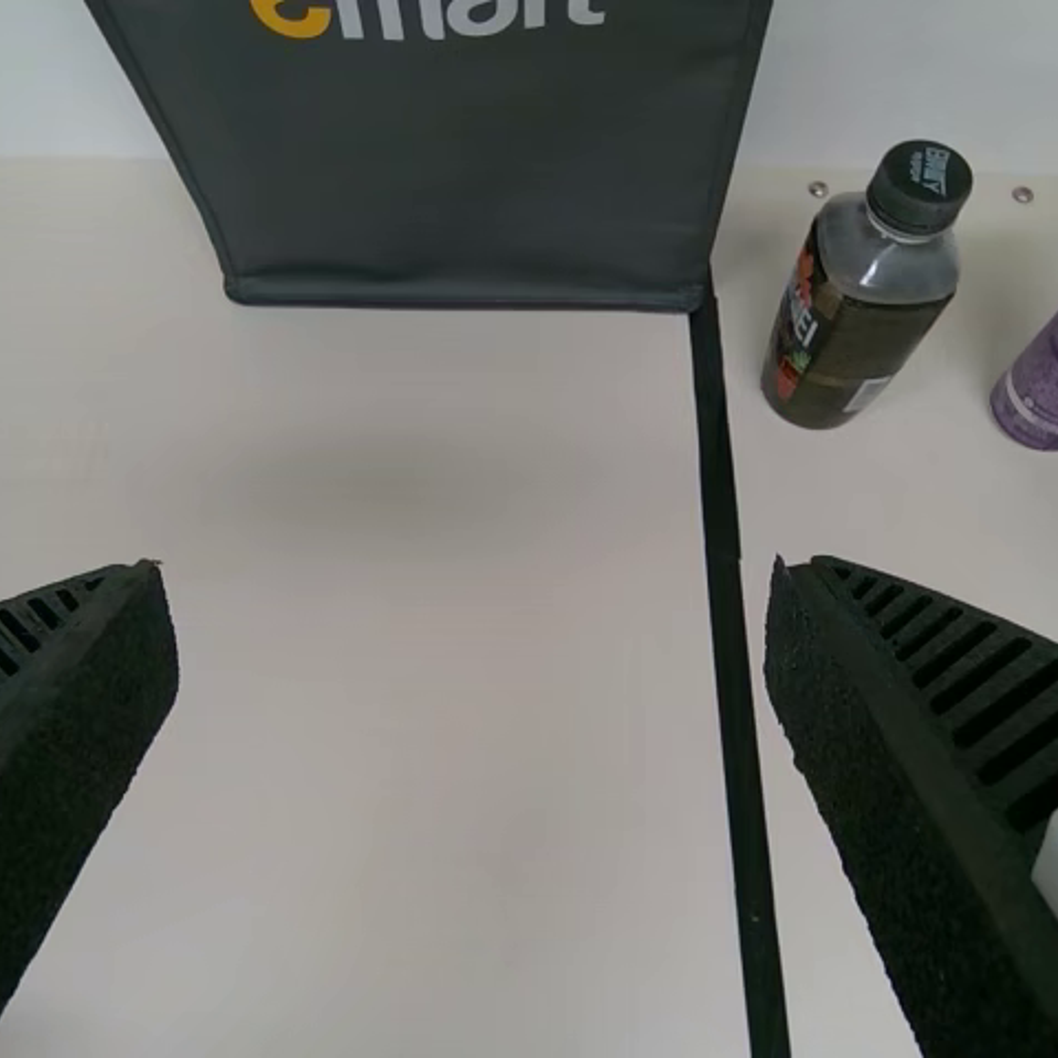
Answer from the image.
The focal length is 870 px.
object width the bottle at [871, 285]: 7.1 cm.
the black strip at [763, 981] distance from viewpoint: 38.7 cm.
